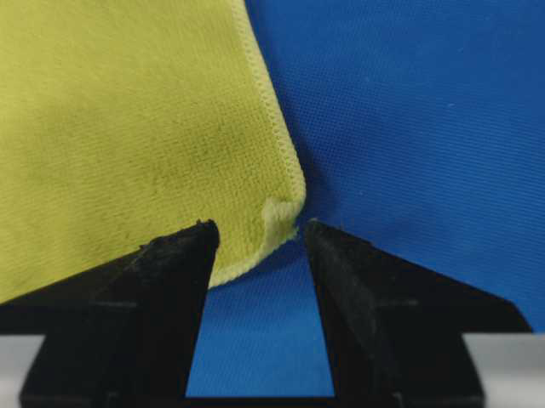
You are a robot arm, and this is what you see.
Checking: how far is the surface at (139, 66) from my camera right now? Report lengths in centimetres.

22.9

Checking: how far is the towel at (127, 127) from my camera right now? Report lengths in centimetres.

22.5

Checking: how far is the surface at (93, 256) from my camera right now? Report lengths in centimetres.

21.4

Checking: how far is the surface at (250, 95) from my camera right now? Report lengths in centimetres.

22.6

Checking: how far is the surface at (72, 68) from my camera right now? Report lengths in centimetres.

22.9

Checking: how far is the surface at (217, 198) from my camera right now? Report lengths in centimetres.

22.0

